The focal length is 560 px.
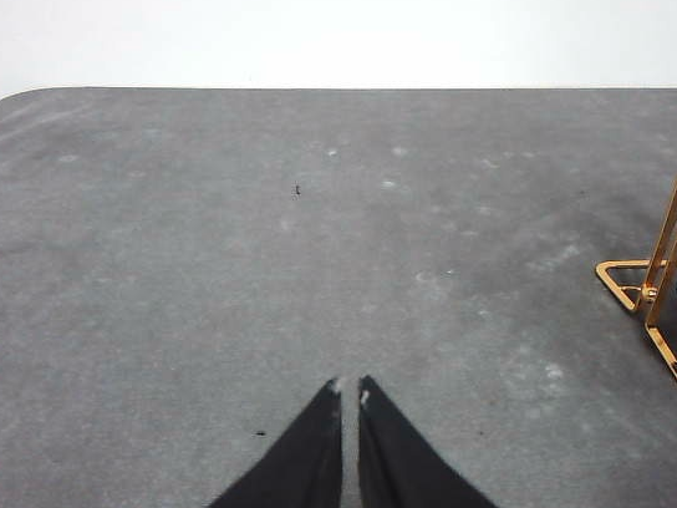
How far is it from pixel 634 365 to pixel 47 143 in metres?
0.540

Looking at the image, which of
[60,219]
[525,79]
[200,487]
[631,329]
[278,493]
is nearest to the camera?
[278,493]

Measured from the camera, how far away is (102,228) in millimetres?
424

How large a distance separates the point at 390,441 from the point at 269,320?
9.66 inches

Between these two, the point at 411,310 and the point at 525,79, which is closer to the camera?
the point at 411,310

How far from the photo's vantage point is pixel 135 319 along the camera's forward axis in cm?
33.4

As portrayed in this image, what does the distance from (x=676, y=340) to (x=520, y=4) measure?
1.596ft

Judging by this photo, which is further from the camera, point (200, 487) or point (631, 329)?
point (631, 329)

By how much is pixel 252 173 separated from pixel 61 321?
0.724 feet

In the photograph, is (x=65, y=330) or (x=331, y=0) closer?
(x=65, y=330)

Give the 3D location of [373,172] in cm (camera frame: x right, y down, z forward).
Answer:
(3.2, -7.3, 50.7)

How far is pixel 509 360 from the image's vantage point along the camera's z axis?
303 mm

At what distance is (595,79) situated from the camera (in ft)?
2.323

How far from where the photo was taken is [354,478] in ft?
0.794

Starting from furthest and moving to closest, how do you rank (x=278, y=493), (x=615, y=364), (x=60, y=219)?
(x=60, y=219)
(x=615, y=364)
(x=278, y=493)

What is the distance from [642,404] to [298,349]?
6.97 inches

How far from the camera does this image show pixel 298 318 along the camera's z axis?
1.096 feet

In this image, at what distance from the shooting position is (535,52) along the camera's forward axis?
2.267 ft

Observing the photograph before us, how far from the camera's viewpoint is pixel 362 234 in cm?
41.5

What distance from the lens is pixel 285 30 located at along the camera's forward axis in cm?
67.6

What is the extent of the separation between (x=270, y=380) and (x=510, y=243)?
20.8 cm

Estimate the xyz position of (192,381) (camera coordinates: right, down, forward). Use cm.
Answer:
(-7.5, 6.6, 29.1)

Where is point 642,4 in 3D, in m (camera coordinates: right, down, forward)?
(0.356, -0.292, 0.661)
